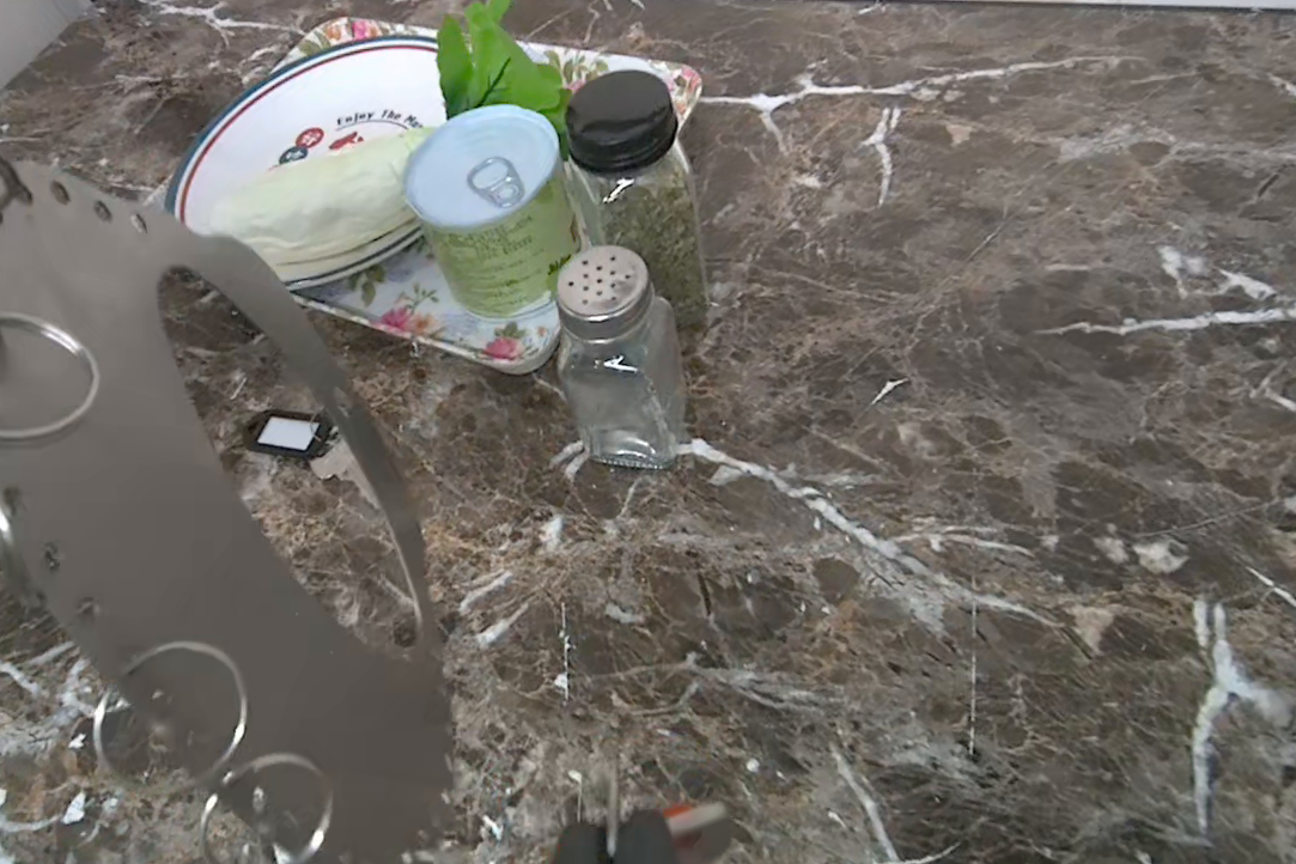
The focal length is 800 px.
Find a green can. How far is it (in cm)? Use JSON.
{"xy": [484, 172], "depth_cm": 36.6}
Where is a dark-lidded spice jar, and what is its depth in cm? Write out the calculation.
Location: (627, 172)
Edges: (576, 213), (692, 192)
Apparent span = sqrt((692 - 576)^2 + (213 - 192)^2) = 118 px
True span: about 4.7 cm
Distance = focal length * true span / apparent span = 800 * 4.7 / 118 = 31.9 cm
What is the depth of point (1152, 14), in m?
0.436
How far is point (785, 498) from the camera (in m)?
0.321
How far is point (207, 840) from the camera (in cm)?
29.1
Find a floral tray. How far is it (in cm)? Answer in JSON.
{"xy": [395, 298], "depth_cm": 42.1}
